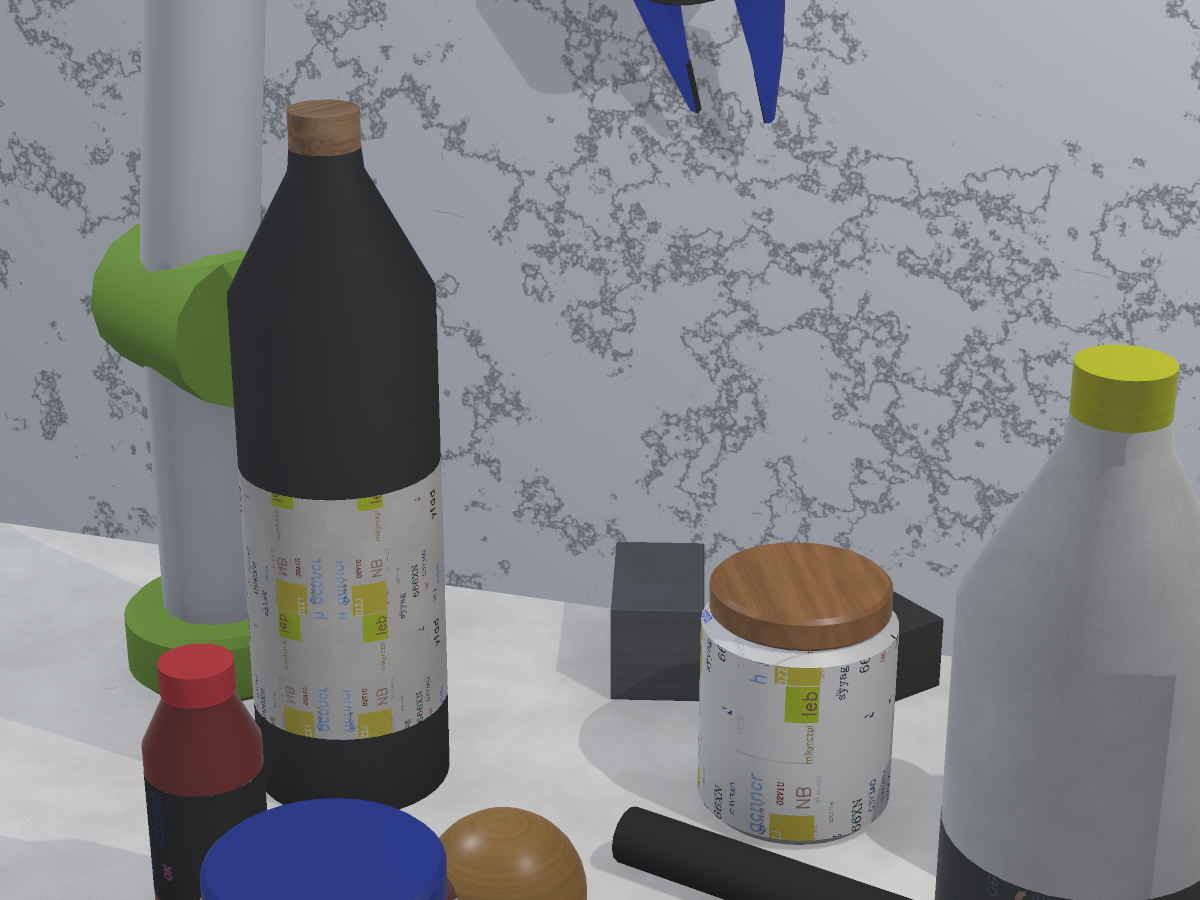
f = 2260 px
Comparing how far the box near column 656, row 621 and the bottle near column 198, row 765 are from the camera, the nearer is the bottle.
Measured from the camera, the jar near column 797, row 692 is 95 cm away.
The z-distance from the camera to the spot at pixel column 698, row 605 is 109 cm.
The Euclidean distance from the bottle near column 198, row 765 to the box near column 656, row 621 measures 27 cm.
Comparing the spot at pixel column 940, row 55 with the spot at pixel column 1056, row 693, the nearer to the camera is the spot at pixel column 1056, row 693.
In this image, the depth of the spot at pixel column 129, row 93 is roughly 140 cm.
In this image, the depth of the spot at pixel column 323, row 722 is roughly 99 cm.
